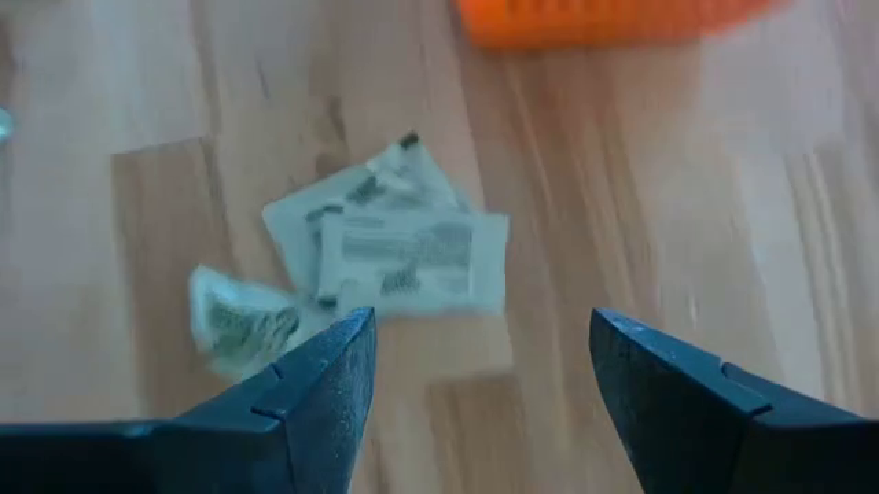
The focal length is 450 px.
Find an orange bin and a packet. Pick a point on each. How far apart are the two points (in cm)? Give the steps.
Orange bin: at (508, 22), depth ≈ 13.2 cm
Packet: at (414, 262), depth ≈ 15.5 cm
Difference in the image plane ≈ 7.8 cm
Depth difference = 15.5 − 13.2 = 2.3 cm
Distance = √(difference in the image plane² + depth difference²) = √(7.8² + 2.3²) = 8.1 cm
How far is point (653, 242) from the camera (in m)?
0.15
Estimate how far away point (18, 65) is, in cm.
16.8
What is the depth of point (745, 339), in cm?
15.0
